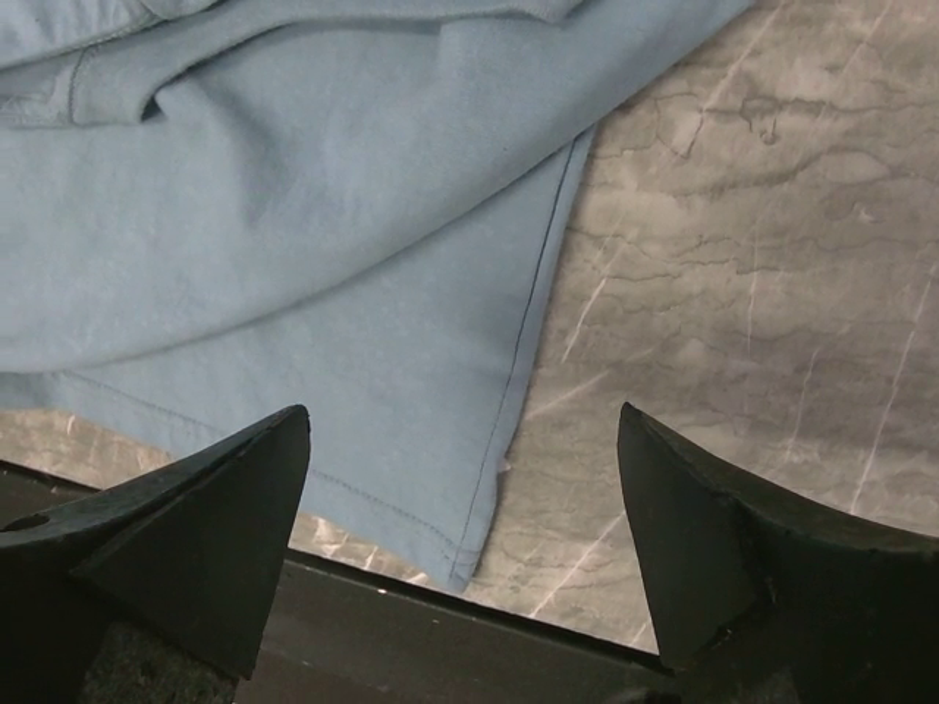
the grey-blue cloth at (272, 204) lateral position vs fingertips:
6.8 centimeters to the left
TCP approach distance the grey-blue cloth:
8.3 centimeters
